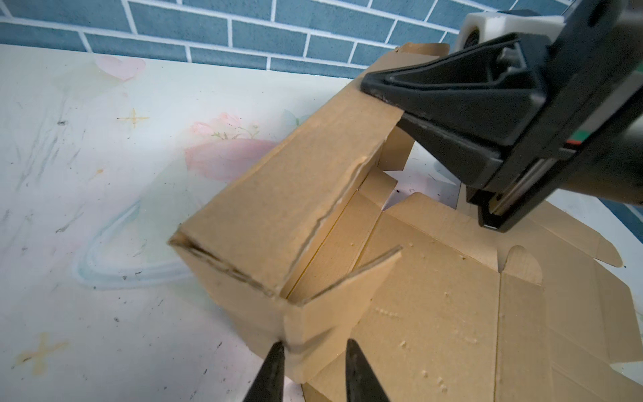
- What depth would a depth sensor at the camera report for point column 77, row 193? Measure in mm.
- 205 mm
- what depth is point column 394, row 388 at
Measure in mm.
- 169 mm
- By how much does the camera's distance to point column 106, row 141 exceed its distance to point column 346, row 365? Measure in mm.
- 153 mm
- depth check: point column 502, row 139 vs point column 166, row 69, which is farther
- point column 166, row 69
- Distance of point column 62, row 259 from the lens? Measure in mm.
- 178 mm
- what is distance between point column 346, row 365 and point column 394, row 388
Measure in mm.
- 117 mm
